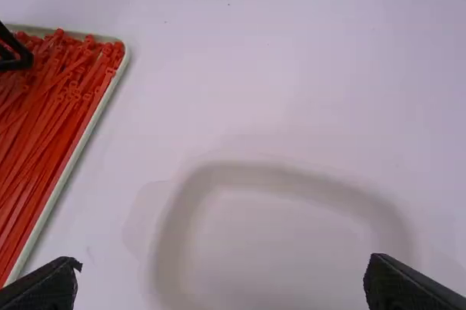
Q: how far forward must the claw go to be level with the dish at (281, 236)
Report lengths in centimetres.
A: 13.3 centimetres
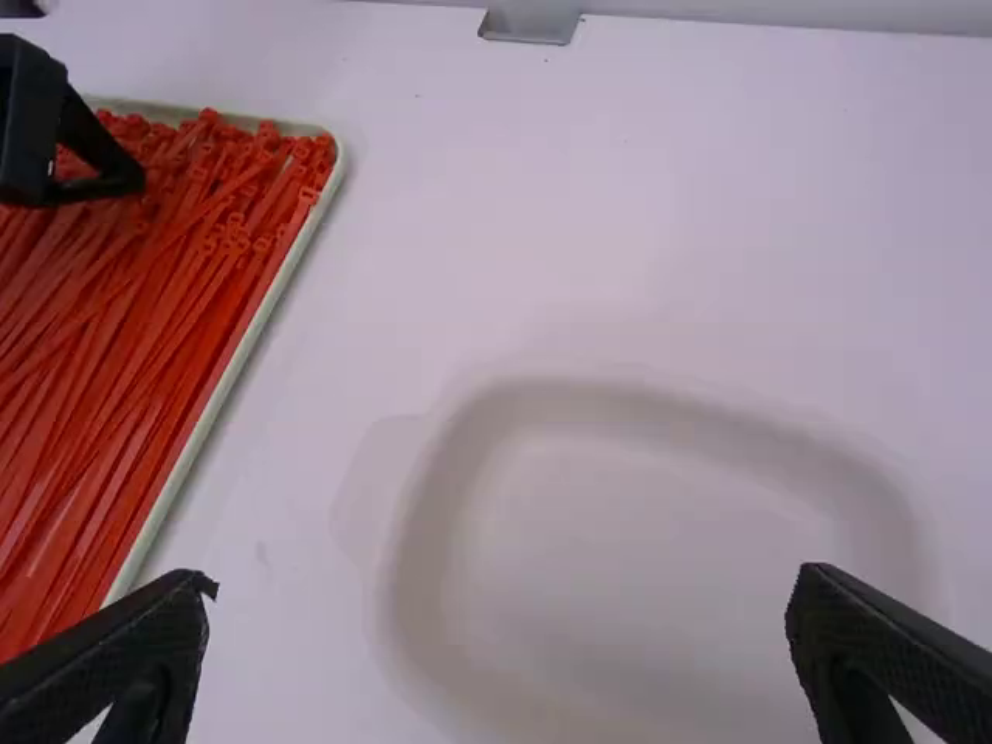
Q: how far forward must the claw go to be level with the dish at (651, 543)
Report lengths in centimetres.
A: 12.6 centimetres
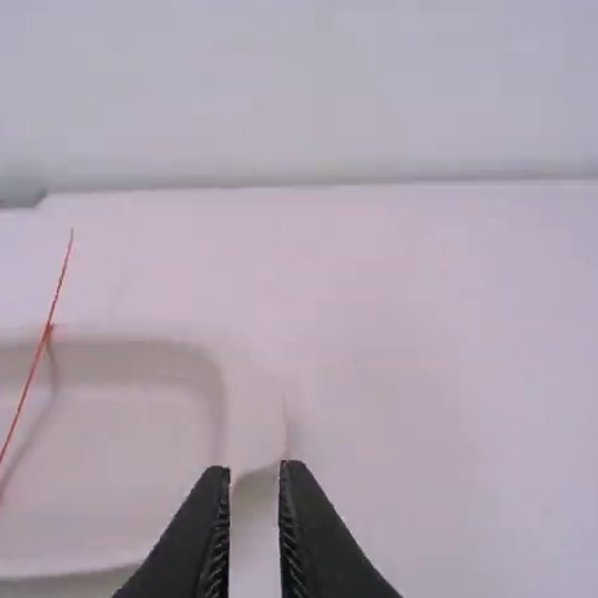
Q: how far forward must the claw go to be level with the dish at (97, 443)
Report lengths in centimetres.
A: 15.6 centimetres
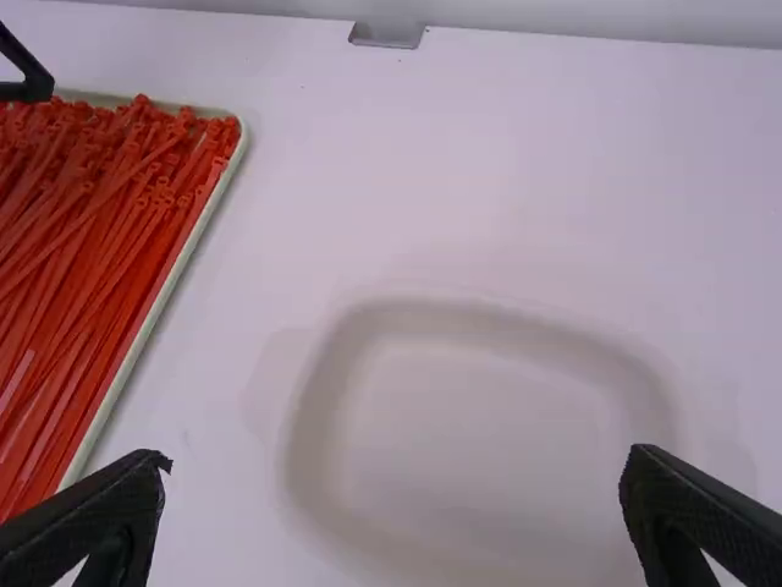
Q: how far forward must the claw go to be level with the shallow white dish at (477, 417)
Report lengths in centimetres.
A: 14.1 centimetres
